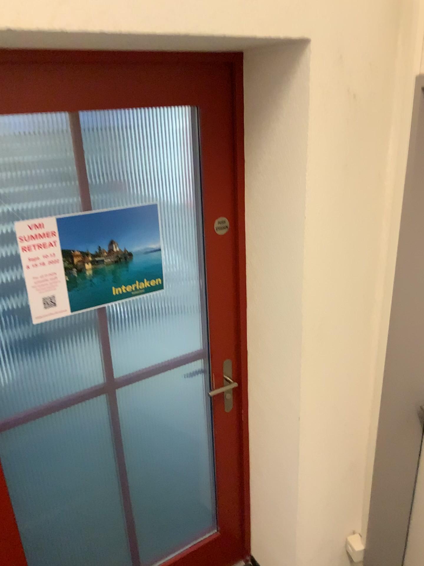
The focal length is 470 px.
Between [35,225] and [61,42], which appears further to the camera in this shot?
[35,225]

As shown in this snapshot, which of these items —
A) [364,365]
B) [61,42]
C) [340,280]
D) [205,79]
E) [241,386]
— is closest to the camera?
[61,42]

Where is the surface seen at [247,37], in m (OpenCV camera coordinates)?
(0.08, -0.54, 1.06)

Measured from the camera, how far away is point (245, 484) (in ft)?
6.61

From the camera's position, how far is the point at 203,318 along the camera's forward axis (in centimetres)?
166

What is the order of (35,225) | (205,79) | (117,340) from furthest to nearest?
(117,340) > (205,79) > (35,225)

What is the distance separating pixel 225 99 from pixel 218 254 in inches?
19.4

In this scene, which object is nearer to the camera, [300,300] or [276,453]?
[300,300]

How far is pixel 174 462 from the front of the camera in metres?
1.81

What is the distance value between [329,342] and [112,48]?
42.2 inches

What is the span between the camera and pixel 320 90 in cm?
122

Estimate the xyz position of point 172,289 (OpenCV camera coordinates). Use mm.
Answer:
(-149, 49, 1805)

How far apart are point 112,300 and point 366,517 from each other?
129 centimetres

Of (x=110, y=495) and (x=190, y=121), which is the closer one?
(x=190, y=121)

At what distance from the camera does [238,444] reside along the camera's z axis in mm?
1928

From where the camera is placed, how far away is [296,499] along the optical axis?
67.5 inches

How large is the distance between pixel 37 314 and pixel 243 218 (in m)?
0.73

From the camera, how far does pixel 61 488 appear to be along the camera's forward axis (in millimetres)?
1563

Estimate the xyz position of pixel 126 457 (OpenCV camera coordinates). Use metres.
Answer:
(-0.30, 0.64, 1.67)

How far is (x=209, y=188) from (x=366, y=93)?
534mm

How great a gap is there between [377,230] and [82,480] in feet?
4.22

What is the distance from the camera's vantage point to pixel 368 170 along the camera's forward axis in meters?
1.41

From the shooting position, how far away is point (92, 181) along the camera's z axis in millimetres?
2256
